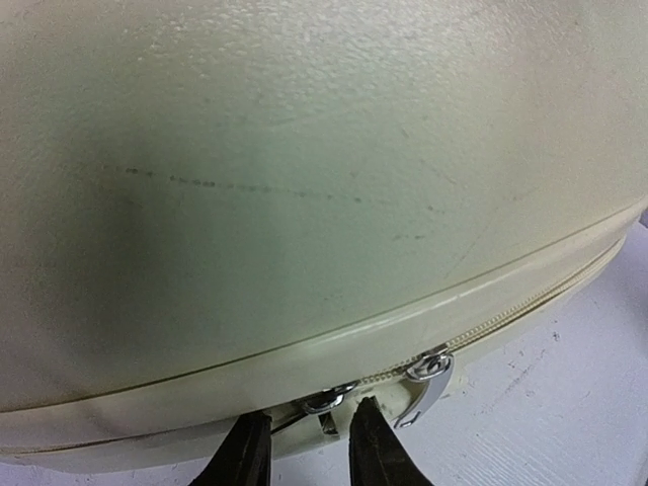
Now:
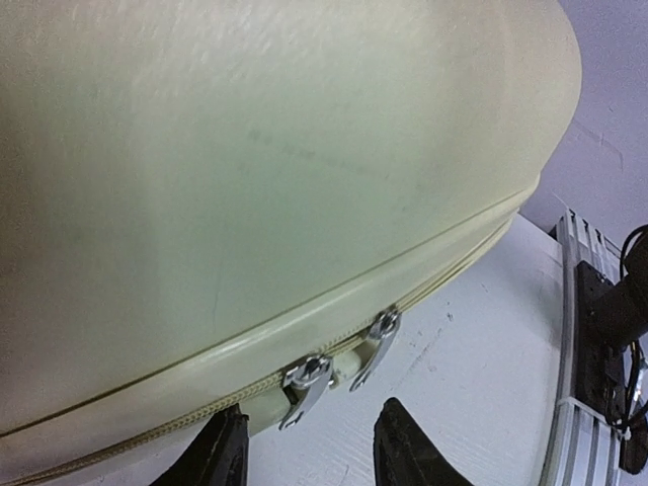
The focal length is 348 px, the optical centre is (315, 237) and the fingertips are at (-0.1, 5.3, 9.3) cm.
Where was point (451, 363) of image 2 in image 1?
[551, 389]
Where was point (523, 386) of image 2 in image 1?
[628, 419]
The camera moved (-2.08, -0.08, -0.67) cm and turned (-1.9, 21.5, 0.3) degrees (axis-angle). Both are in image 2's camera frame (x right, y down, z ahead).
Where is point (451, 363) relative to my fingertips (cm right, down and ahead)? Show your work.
In image 1: (551, 389)
Lens distortion: too large to triangulate
Depth ≈ 23.7 cm
Right of the camera ≈ 10.2 cm
Down from the camera ≈ 9.5 cm
From the fingertips = (right, down, depth) − fingertips = (10.2, 9.5, 23.7) − (-0.1, 5.3, 9.3) = (10.3, 4.2, 14.4) cm
Would the fingertips close on that exact spot? no
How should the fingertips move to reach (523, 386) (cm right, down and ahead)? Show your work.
In image 1: (628, 419)
Lens distortion: too large to triangulate
Depth ≈ 23.4 cm
Right of the camera ≈ 17.3 cm
Down from the camera ≈ 12.3 cm
From the fingertips = (right, down, depth) − fingertips = (17.3, 12.3, 23.4) − (-0.1, 5.3, 9.3) = (17.4, 7.0, 14.1) cm
Would the fingertips close on that exact spot? no
